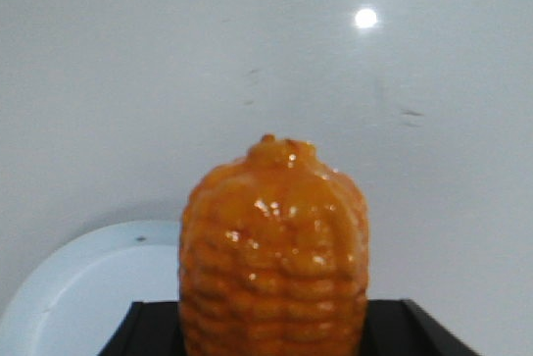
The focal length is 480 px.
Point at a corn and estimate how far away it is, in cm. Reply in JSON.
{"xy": [272, 273], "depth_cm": 9.3}
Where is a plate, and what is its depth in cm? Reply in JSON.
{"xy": [70, 306], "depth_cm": 27.6}
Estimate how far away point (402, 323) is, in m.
0.101
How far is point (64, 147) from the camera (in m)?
0.290
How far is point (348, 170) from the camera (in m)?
0.267
